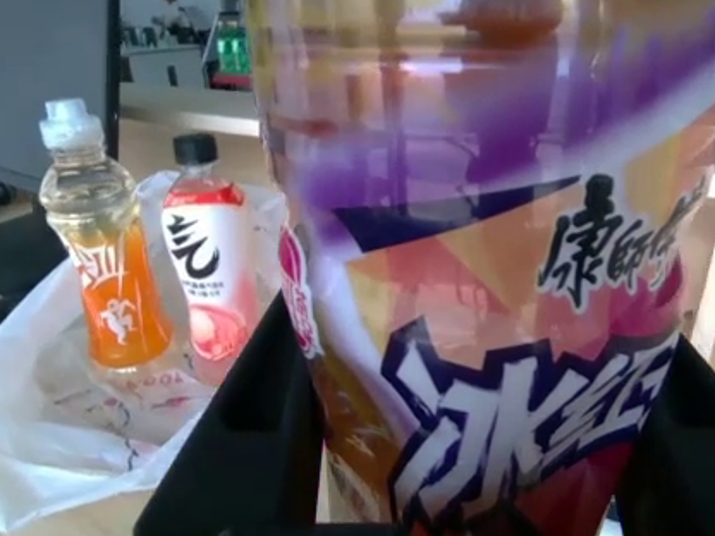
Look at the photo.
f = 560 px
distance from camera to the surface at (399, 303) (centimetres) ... 6.8
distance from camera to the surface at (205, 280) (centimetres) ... 43.0
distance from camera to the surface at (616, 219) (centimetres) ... 6.1
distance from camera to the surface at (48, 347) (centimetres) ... 49.9
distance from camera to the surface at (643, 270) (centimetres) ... 6.5
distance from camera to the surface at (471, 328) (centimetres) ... 6.6
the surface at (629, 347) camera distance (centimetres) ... 6.9
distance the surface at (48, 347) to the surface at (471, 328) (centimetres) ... 51.2
